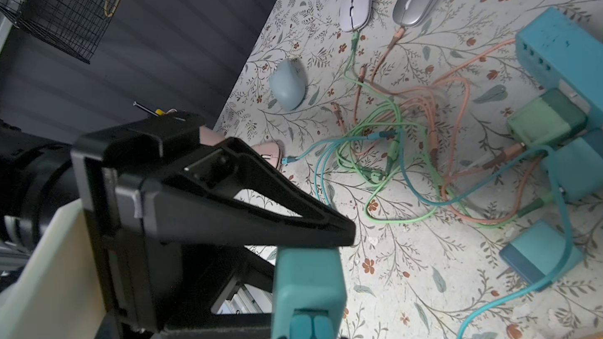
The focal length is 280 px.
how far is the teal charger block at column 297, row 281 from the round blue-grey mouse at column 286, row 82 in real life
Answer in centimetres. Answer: Roughly 47.3 cm.
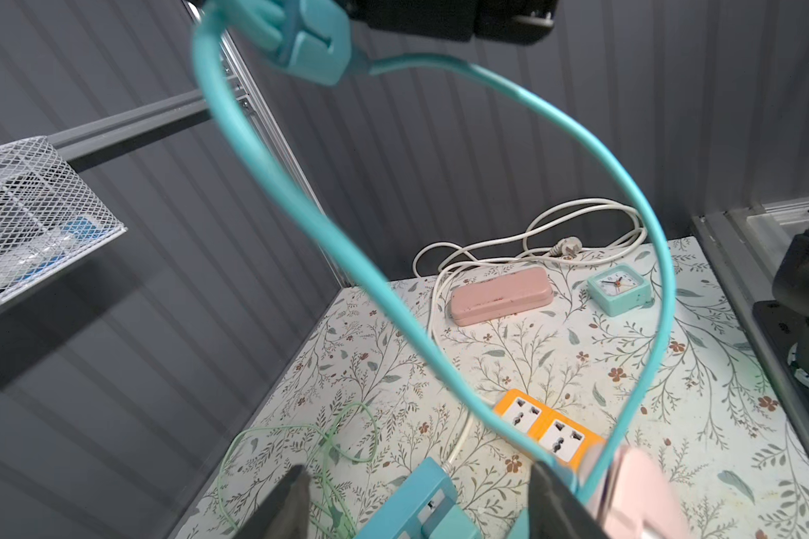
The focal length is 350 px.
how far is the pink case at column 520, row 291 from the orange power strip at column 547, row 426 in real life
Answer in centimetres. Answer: Roughly 22.8 cm.
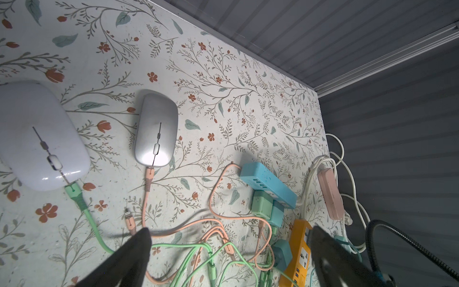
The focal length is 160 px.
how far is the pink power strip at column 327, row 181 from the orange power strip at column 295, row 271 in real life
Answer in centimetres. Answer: Roughly 31.7 cm.
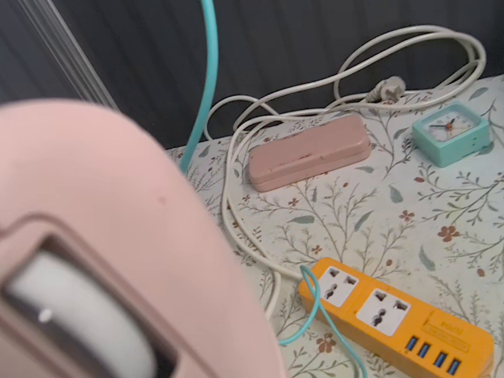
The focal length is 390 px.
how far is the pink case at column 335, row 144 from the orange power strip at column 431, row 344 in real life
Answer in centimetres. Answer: Roughly 27.9 cm.
